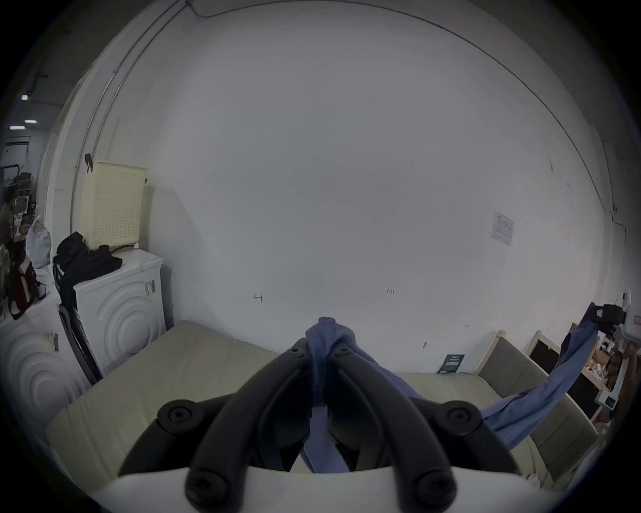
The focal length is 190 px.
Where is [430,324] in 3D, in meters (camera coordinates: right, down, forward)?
(0.611, 0.375, 0.906)

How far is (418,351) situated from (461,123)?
135.6 cm

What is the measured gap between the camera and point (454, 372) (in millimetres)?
940

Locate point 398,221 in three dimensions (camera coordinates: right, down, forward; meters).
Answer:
(0.362, -0.169, 0.832)

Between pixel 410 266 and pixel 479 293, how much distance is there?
1.734ft

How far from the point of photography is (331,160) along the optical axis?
0.806 m

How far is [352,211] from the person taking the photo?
840mm

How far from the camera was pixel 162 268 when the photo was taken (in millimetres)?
961

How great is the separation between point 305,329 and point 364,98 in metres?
1.257

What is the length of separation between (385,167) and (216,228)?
898mm

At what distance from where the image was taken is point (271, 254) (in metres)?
0.897

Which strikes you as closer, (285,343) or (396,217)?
(396,217)

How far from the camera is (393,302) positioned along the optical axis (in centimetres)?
89.8

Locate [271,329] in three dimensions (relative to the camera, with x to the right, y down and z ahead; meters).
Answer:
(-0.266, 0.394, 0.964)

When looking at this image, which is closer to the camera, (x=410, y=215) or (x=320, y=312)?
(x=410, y=215)

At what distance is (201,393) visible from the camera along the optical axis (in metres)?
0.511

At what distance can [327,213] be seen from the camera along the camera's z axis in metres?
0.849

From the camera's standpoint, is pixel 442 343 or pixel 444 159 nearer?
pixel 444 159

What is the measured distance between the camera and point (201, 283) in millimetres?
955

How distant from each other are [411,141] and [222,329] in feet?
4.835

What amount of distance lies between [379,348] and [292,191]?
3.076 feet
